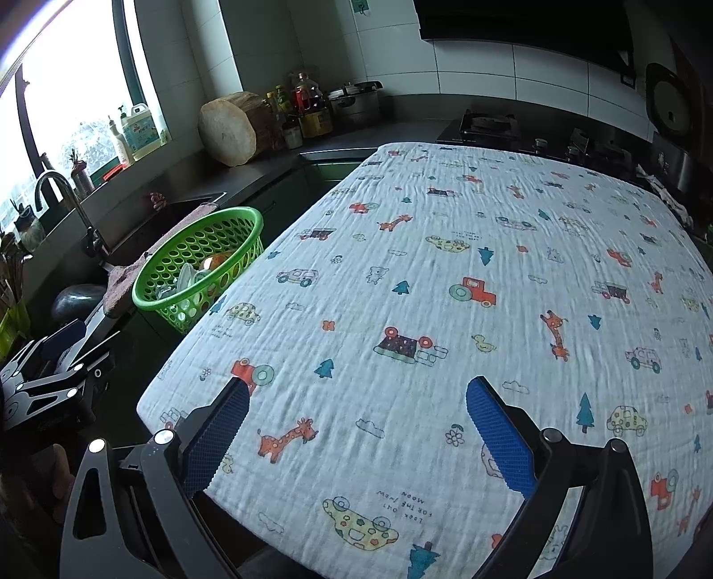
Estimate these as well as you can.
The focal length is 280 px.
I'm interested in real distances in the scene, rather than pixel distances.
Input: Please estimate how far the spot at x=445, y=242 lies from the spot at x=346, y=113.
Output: 36.8 inches
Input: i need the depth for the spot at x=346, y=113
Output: 35.9 inches
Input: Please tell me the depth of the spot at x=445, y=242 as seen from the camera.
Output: 11.9 inches
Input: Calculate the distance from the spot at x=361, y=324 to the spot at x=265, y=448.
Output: 5.2 inches
